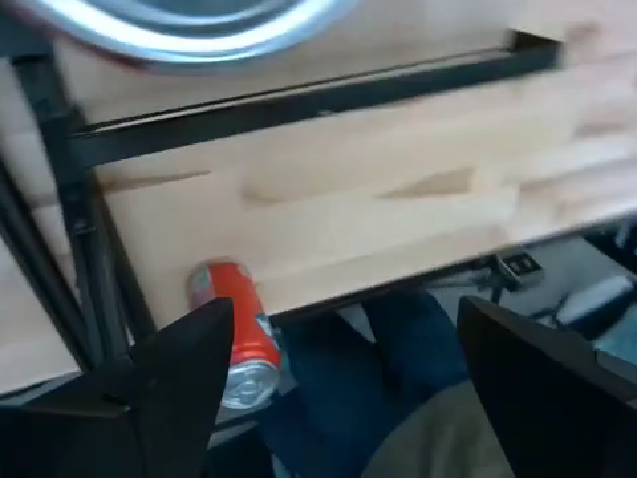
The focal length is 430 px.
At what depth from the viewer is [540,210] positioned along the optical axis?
1.759ft

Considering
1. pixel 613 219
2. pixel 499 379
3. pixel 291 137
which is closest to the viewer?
pixel 499 379

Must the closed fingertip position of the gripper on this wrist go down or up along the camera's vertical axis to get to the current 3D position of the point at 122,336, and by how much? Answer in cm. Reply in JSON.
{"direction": "down", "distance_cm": 4.5}

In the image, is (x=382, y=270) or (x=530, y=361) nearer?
(x=530, y=361)

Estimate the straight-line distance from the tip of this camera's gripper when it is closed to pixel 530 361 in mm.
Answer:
44

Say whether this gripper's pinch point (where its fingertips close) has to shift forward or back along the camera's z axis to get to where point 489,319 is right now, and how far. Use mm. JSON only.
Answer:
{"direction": "back", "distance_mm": 18}

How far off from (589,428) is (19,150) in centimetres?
35.0

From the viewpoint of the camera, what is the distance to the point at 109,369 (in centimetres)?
6.7

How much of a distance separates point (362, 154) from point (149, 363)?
349 millimetres

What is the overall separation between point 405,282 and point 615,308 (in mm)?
2584

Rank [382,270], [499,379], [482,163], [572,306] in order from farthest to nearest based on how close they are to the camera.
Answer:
[572,306], [382,270], [482,163], [499,379]

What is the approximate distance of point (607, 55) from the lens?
1.410ft

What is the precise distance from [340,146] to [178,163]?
14.0 cm

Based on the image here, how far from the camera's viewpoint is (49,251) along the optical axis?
33.7cm

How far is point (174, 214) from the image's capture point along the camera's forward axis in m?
0.366

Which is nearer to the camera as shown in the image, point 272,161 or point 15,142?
point 15,142

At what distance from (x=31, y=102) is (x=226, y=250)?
196mm

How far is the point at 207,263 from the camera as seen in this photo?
407 mm

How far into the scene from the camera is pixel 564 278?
2.356 meters

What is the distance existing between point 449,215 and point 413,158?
0.322 feet

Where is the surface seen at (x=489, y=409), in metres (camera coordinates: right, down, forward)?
(0.037, 0.037, 0.093)

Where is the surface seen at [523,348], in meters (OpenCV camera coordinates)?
(0.038, 0.020, 0.079)

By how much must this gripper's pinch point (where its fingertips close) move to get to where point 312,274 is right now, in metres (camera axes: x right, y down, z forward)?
(-0.015, 0.018, 0.354)

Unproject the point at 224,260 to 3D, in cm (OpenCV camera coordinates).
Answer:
(-9.0, 2.1, 41.2)

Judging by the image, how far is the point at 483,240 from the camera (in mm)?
531

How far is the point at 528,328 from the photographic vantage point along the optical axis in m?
0.084

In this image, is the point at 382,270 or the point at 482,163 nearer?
the point at 482,163
